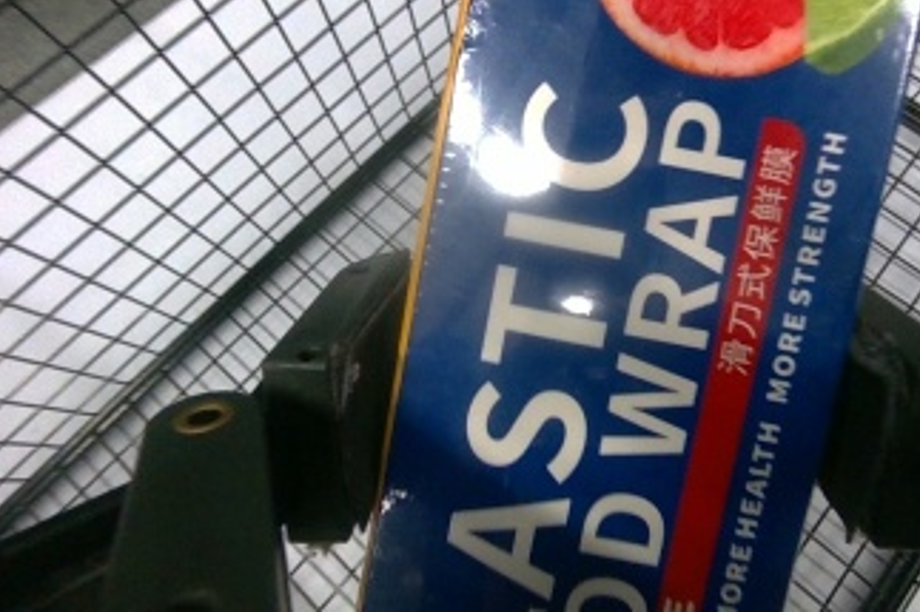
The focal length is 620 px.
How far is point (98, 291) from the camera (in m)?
0.209
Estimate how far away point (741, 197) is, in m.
0.062
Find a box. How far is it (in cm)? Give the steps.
Position in the image: (667, 123)
Edges: (427, 230), (853, 306)
Apparent size = √((853 - 427)² + (306 - 230)²) = 433 px
True size ≈ 4.4 cm
Depth = focal length · true size / apparent size = 620 · 4.4 / 433 = 6.3 cm
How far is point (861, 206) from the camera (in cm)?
6.2
